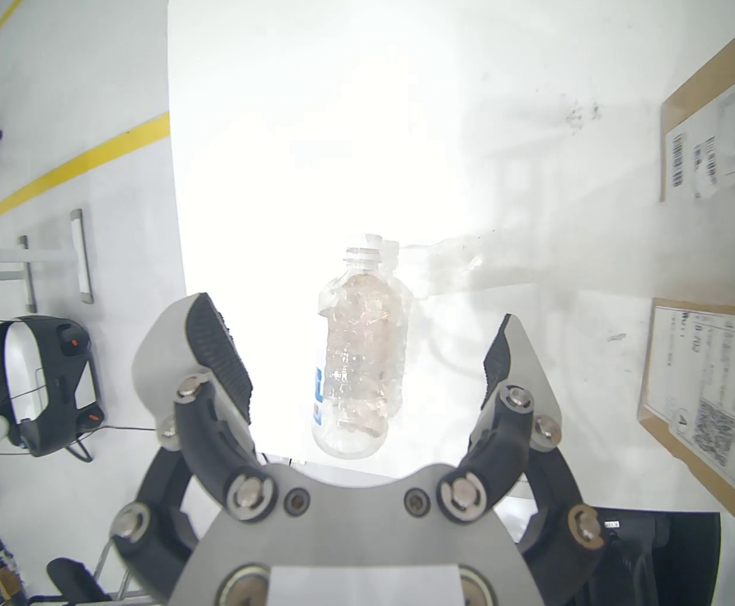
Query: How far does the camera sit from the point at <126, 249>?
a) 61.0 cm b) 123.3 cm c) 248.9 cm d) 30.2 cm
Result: b
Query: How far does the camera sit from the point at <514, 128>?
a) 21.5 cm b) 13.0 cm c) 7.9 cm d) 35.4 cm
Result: a
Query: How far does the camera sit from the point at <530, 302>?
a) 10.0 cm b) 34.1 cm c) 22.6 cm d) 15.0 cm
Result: c
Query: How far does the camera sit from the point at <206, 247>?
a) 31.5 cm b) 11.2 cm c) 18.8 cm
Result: a
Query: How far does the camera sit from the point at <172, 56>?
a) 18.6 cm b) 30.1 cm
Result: b
